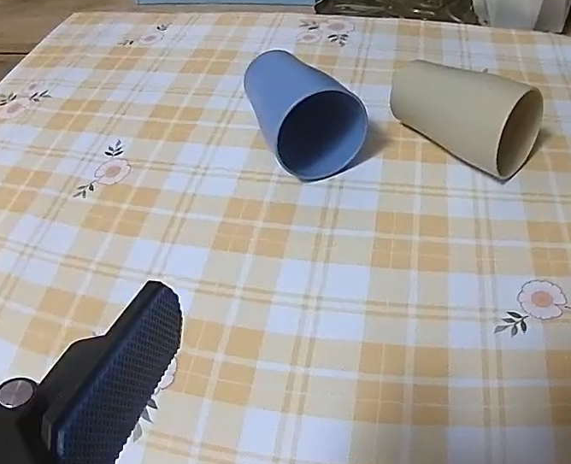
Say the depth of the surface at [448, 299].
A. 14.2 cm B. 30.2 cm
B.
Say the depth of the surface at [334, 419].
A. 43.0 cm B. 26.2 cm
B.
Say the depth of the surface at [52, 104].
A. 47.8 cm B. 184.9 cm C. 94.0 cm D. 24.3 cm
A.
Say the depth of the surface at [439, 379].
A. 26.9 cm B. 39.3 cm C. 18.5 cm
A.
Say the depth of the surface at [253, 342].
A. 29.8 cm B. 15.9 cm
A.
Say the depth of the surface at [21, 246].
A. 76.2 cm B. 35.8 cm C. 16.8 cm D. 162.2 cm
B.
